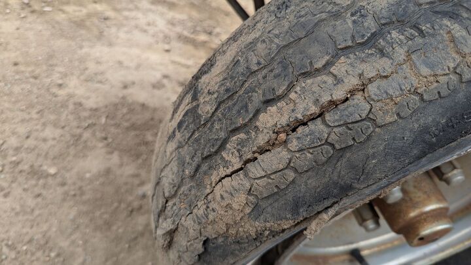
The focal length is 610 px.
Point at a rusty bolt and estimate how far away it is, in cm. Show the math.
Location: (449, 173)
Opposite edges: (433, 168), (464, 177)
Size in pixels = √((464 − 433)² + (177 − 168)²) = 32 px
Physical size ≈ 3.2 cm
Distance = focal length × physical size ÷ size in pixels = 610 × 3.2 ÷ 32 = 61.0 cm
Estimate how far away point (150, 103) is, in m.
0.776
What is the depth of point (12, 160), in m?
0.694
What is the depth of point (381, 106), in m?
0.459
